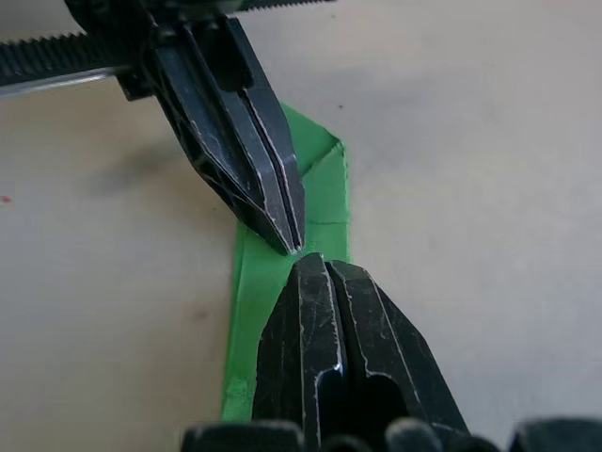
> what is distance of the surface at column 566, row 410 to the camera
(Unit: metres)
About 0.086m
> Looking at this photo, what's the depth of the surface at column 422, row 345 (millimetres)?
About 65mm
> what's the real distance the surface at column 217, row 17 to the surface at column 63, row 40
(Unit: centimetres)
About 4.1cm
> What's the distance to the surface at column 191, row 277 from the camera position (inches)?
About 4.3in
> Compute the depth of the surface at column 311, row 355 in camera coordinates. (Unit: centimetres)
About 5.9cm
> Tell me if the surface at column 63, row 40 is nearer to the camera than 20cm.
Yes
